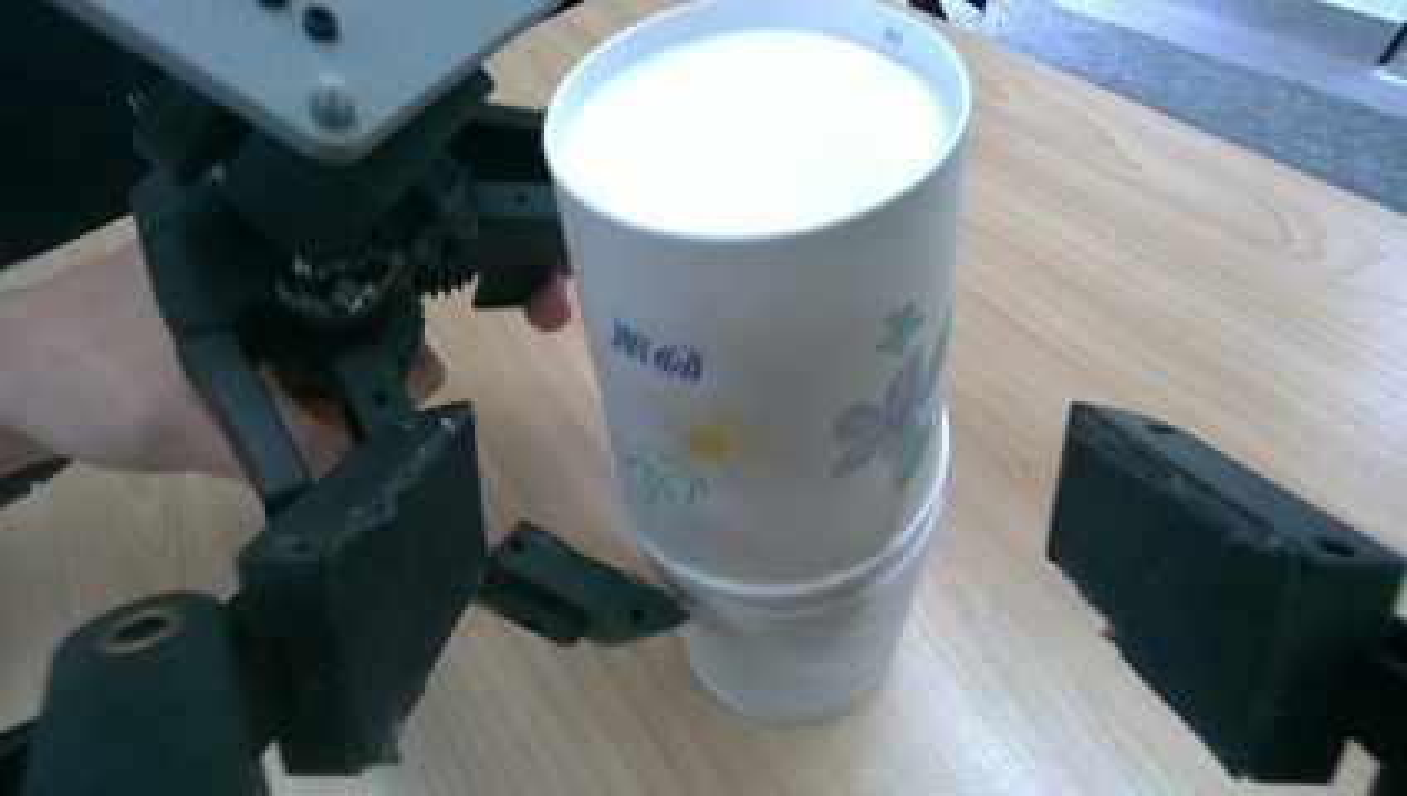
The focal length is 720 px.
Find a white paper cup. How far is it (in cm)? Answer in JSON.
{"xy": [758, 121], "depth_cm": 9.7}
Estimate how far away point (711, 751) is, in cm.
22.2
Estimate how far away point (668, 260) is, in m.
0.09
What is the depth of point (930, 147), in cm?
9.1
